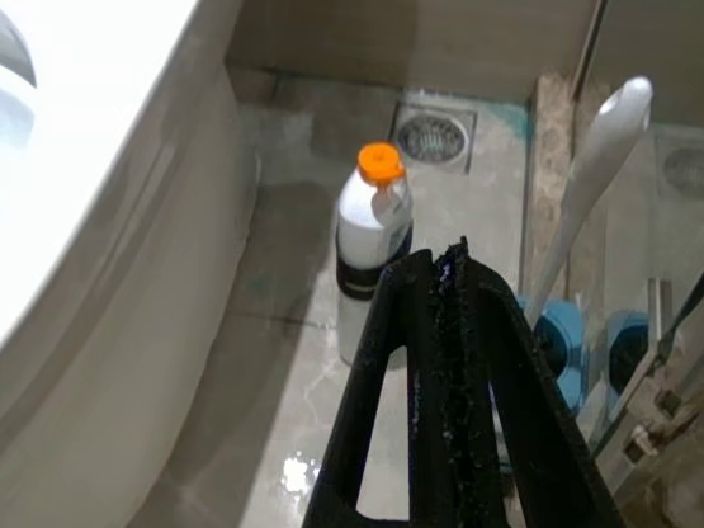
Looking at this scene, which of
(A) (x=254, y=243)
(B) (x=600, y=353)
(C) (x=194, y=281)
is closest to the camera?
(B) (x=600, y=353)

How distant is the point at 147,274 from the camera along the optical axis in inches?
21.02

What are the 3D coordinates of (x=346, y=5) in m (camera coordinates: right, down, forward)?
(-0.006, -0.292, 0.947)

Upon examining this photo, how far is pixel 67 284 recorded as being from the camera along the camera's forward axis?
0.414 meters

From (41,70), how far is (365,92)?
1.949 feet

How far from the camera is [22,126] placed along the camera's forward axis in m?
0.573

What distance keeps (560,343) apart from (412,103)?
468mm

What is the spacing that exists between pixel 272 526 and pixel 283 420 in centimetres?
10.2

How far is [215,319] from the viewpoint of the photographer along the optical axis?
81.7 centimetres

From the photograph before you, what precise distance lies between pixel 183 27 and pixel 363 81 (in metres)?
0.552

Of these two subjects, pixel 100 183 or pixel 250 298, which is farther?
pixel 250 298

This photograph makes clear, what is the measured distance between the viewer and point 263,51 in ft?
3.349

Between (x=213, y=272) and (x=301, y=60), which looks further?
(x=301, y=60)

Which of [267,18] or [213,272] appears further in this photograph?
[267,18]

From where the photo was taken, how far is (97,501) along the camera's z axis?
66.8 cm

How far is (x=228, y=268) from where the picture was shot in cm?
84.6

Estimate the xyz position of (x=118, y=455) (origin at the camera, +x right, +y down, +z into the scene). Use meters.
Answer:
(-0.198, 0.161, 0.683)

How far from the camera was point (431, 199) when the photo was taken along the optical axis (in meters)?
0.935

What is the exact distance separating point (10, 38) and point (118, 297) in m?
0.185

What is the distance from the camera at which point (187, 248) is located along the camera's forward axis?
72.7cm

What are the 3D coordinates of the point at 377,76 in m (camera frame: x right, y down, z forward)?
(0.030, -0.228, 1.019)

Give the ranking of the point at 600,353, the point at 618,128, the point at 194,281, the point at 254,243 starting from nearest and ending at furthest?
the point at 618,128 → the point at 600,353 → the point at 194,281 → the point at 254,243

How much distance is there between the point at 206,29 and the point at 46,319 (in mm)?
214
